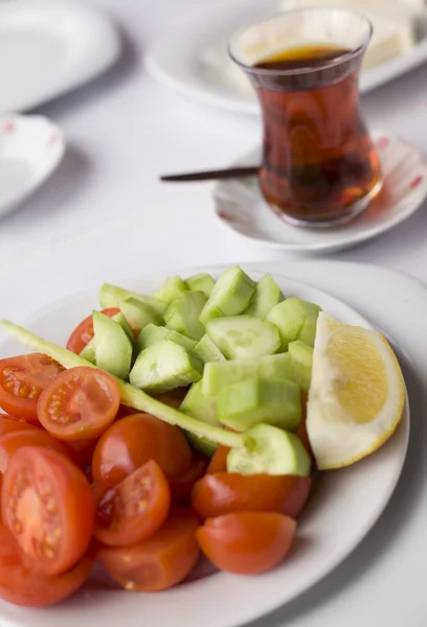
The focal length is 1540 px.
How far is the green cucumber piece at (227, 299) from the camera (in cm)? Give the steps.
Opposite edges: (234, 266), (205, 325)
Actual span ≈ 2.4 cm
Apparent span = sqrt((234 - 205)^2 + (325 - 266)^2) = 66 px
Depth = focal length * actual span / apparent span = 1540 * 2.4 / 66 = 56.0 cm
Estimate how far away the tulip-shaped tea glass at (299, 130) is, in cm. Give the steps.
Opposite edges: (299, 9), (313, 226)
Actual span ≈ 8.9 cm
Apparent span = sqrt((313 - 299)^2 + (226 - 9)^2) = 217 px
Depth = focal length * actual span / apparent span = 1540 * 8.9 / 217 = 63.2 cm
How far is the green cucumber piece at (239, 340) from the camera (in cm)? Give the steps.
Opposite edges: (211, 339), (279, 333)
Actual span ≈ 2.4 cm
Apparent span = sqrt((279 - 211)^2 + (339 - 333)^2) = 68 px
Depth = focal length * actual span / apparent span = 1540 * 2.4 / 68 = 54.4 cm
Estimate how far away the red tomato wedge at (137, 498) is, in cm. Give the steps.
Opposite edges: (95, 538), (168, 484)
Actual span ≈ 2.9 cm
Apparent span = sqrt((168 - 95)^2 + (538 - 484)^2) = 91 px
Depth = focal length * actual span / apparent span = 1540 * 2.9 / 91 = 49.1 cm
